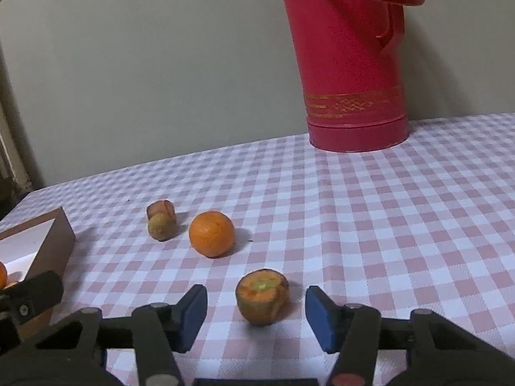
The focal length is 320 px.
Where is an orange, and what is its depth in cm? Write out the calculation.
Pixel: (211, 230)
Endpoints: (189, 241), (233, 226)
Apparent size = √((233 - 189)² + (241 - 226)²) = 46 px
Actual size ≈ 3.7 cm
Depth = focal length × actual size / apparent size = 320 × 3.7 / 46 = 25.7 cm
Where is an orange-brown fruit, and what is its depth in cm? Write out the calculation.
Pixel: (263, 292)
Endpoints: (245, 317), (278, 272)
Apparent size = √((278 - 245)² + (317 - 272)²) = 56 px
Actual size ≈ 3.4 cm
Depth = focal length × actual size / apparent size = 320 × 3.4 / 56 = 19.4 cm
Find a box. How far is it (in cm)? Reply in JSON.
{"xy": [24, 255], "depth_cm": 33.3}
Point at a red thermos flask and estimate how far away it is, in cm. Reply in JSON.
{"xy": [345, 0], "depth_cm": 29.5}
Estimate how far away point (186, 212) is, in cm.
34.7
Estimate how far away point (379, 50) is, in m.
0.33
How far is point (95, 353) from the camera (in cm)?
6.7
